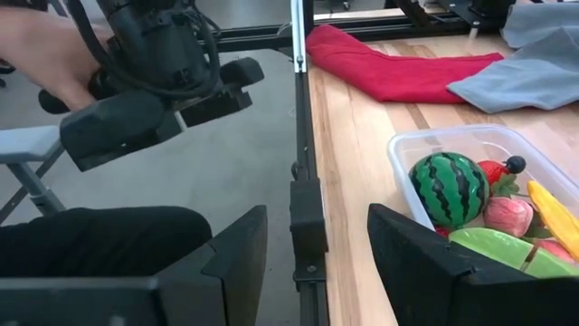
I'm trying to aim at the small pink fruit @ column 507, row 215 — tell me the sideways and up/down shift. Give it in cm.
right 14.7 / down 5.3

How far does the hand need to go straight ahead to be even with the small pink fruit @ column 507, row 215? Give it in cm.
8.9

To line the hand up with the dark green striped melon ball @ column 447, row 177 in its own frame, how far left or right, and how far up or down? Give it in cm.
right 10.6 / down 2.9

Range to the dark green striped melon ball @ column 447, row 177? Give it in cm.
21.8

